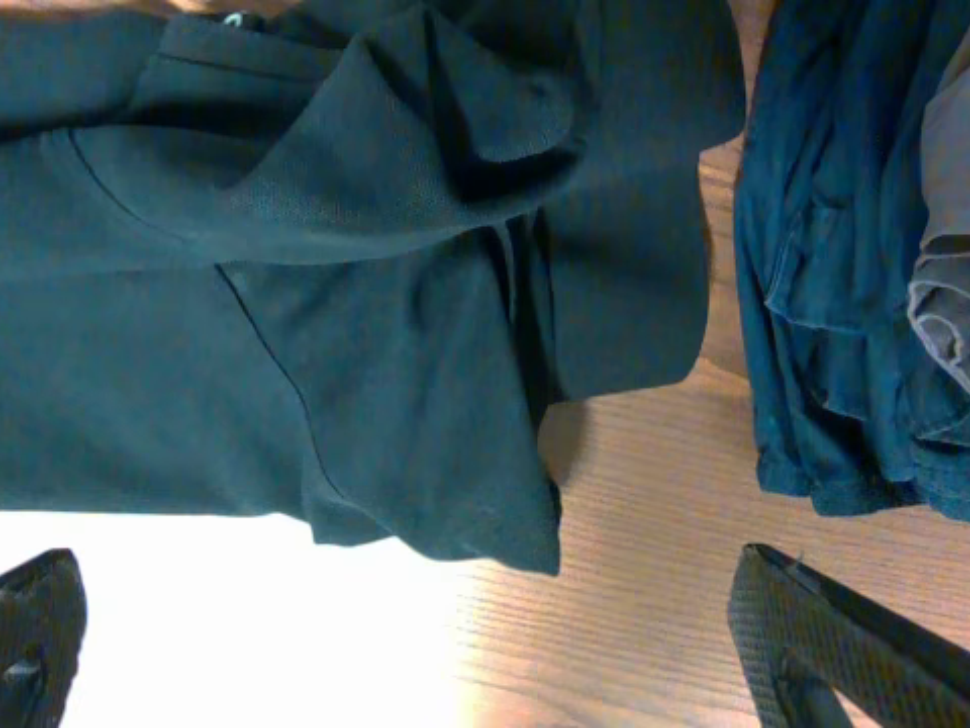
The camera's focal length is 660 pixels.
Which side, left or right, should the arm veer to avoid clipping the navy cloth seen at (867, 423)? -> left
If this photo were placed immediately to the left of another photo, would the navy cloth seen at (867, 423) be closer to the join than to this photo's outer edge? -> yes
